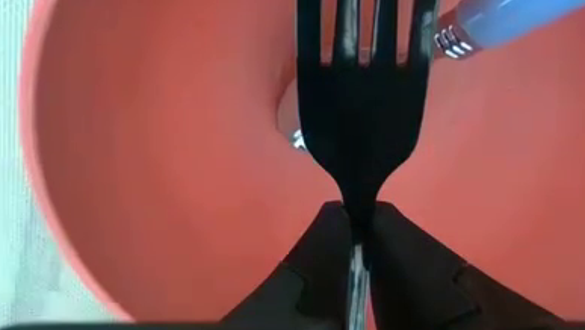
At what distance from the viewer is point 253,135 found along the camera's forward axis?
0.161 meters

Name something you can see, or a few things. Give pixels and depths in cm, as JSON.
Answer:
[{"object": "dark fork", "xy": [360, 109], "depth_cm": 9.6}]

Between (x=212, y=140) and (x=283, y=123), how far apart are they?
2.5 centimetres

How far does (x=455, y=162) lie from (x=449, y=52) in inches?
2.25

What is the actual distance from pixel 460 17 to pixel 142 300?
3.99 inches

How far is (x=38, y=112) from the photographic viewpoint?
9.3 cm

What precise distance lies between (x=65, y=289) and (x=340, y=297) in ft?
0.661

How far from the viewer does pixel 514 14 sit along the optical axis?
3.62 inches

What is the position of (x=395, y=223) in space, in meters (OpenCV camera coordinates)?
(0.020, 0.011, 0.093)

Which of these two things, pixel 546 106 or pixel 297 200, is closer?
pixel 546 106

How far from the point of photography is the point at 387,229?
0.295ft

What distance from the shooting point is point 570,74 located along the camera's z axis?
131mm

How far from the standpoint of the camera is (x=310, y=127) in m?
0.098

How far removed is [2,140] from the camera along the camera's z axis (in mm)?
184

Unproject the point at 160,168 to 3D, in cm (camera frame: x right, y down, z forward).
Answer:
(-3.6, 0.1, 13.7)

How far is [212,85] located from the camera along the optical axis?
0.147 metres

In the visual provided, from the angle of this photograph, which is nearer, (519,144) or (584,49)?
(584,49)
